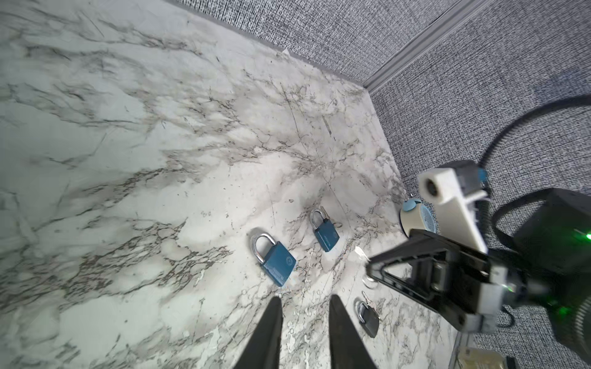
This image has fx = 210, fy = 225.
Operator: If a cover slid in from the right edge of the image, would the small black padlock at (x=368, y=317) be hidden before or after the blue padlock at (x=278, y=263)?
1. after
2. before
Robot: 2
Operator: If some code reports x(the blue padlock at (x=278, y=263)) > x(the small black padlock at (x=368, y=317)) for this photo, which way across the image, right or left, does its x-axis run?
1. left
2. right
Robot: 1
